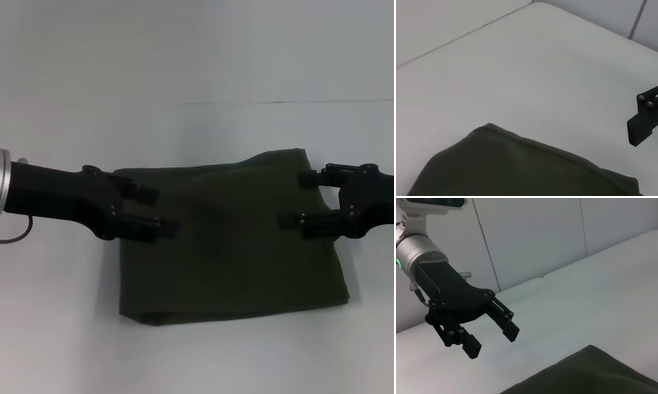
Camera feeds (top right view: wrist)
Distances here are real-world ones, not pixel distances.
The estimated distance from pixel (622, 117) to pixel (518, 56) is sixteen centimetres.
The depth of pixel (644, 16) is seventy-seven centimetres.
Seen from the camera, pixel (417, 77) lies at a depth of fifty-four centimetres.
